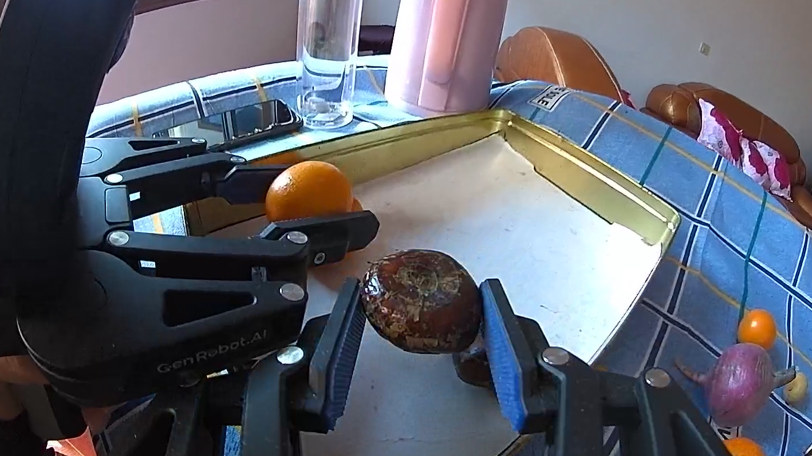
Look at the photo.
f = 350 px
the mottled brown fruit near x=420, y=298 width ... 3.7 centimeters
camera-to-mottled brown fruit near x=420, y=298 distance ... 10.1 centimeters
